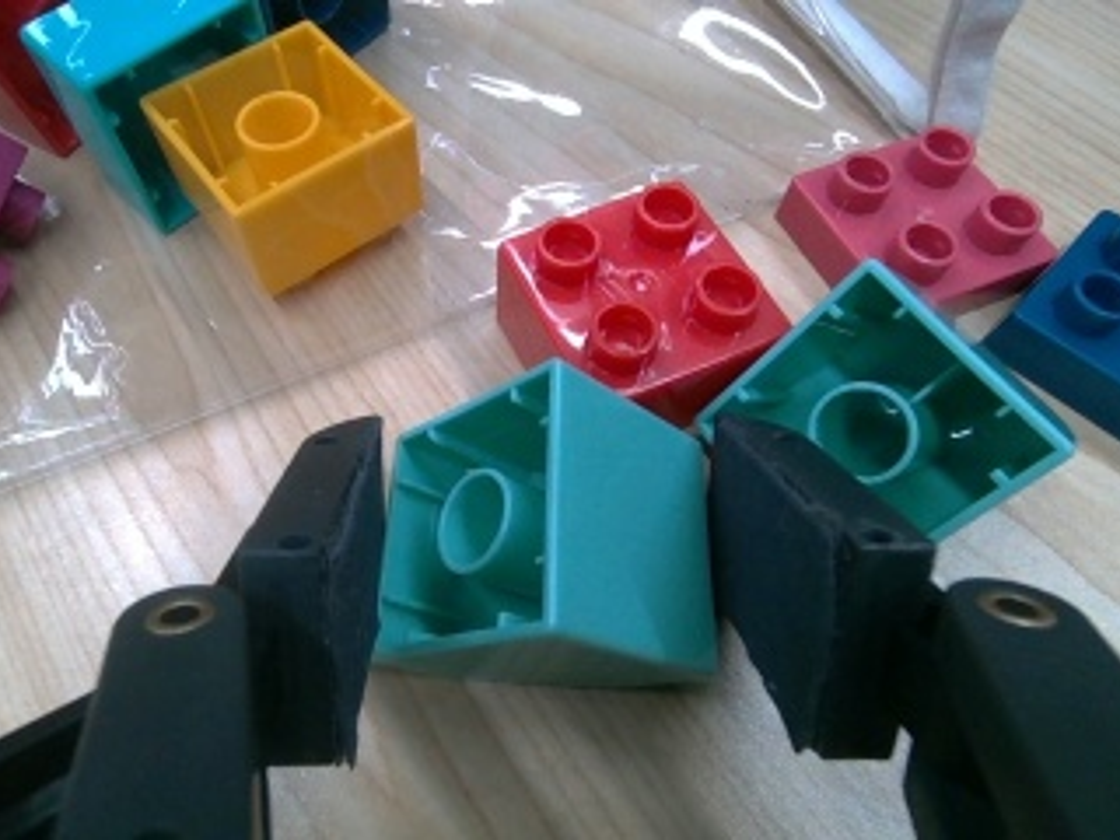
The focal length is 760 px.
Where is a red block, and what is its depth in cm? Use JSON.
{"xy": [635, 299], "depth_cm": 10.6}
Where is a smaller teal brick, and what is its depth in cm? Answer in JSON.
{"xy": [113, 47], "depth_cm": 11.1}
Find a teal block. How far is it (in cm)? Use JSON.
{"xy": [873, 379], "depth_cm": 9.9}
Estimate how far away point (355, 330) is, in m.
0.13
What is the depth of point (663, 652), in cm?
8.0
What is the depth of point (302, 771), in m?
0.10
